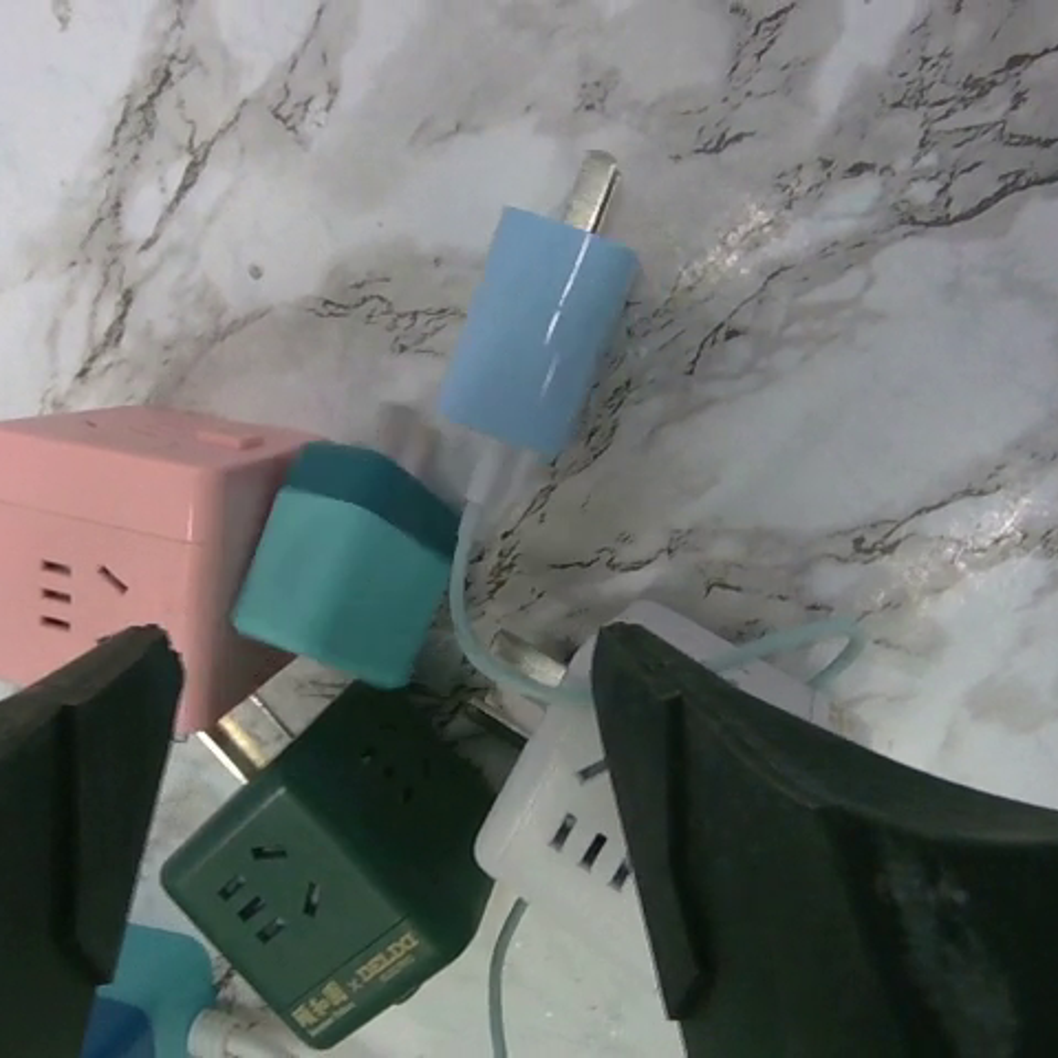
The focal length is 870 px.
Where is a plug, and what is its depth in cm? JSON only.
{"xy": [333, 880], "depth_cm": 18.3}
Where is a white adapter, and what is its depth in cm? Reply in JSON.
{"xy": [549, 838], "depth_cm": 16.5}
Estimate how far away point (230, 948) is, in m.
0.195
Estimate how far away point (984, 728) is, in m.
0.193
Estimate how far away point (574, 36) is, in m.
0.188
